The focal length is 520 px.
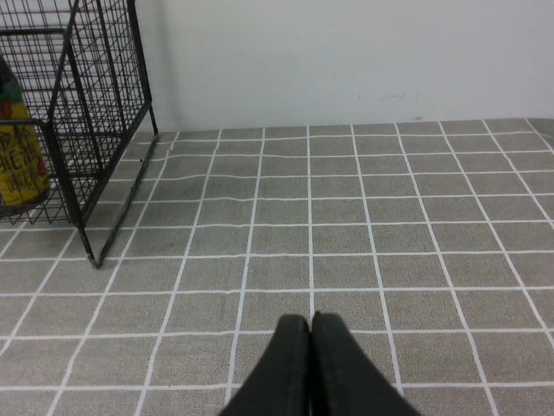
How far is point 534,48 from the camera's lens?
1.750ft

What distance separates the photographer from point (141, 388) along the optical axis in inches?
11.99

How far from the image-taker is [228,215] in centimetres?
45.1

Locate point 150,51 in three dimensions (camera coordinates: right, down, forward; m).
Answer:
(-0.130, -0.161, 0.551)

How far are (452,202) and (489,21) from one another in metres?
0.203

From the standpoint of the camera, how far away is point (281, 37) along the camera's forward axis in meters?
0.536

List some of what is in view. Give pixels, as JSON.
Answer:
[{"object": "rack", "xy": [85, 144]}]

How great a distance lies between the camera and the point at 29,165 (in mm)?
386

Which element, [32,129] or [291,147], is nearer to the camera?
[32,129]

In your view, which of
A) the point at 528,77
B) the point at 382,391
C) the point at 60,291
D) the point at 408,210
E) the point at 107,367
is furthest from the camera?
the point at 528,77

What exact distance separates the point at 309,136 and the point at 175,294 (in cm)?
26.7

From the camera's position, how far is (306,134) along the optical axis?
574mm

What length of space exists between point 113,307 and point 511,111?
0.461 metres

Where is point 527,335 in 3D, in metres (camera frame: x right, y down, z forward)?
(0.156, 0.080, 0.321)

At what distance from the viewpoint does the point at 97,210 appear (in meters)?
0.466

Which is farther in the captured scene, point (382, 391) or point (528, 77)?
point (528, 77)

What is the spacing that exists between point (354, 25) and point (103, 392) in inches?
15.95

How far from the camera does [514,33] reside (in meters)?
0.526
